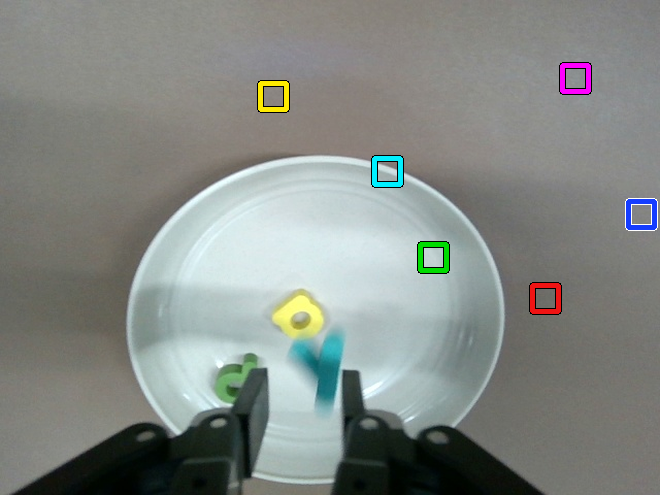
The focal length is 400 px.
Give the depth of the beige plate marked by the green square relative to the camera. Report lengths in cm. 21.4
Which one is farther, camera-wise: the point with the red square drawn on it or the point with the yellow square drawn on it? point with the red square drawn on it
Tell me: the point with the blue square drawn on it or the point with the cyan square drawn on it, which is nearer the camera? point with the cyan square drawn on it
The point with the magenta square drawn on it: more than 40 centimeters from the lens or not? No.
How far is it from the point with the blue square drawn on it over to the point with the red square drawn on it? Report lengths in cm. 7.1
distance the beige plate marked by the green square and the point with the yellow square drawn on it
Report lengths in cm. 11.7
